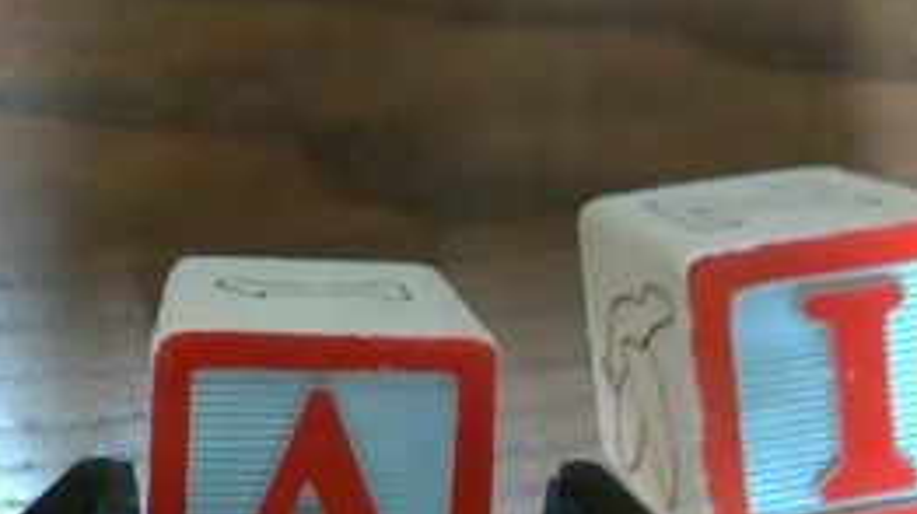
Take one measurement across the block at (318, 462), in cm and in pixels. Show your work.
Physical size ≈ 2.7 cm
Opposite edges: (153, 460), (492, 466)
Size in the image = √((492 - 153)² + (466 - 460)²) = 339 px
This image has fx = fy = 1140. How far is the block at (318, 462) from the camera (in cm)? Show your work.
Distance from the camera = focal length · physical size / size in the image = 1140 · 2.7 / 339 = 9.1 cm
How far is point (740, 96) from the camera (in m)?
0.128
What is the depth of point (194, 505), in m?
0.090
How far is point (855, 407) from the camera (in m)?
0.098
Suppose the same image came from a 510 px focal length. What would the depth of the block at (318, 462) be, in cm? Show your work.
Distance from the camera = focal length · physical size / size in the image = 510 · 2.7 / 339 = 4.1 cm
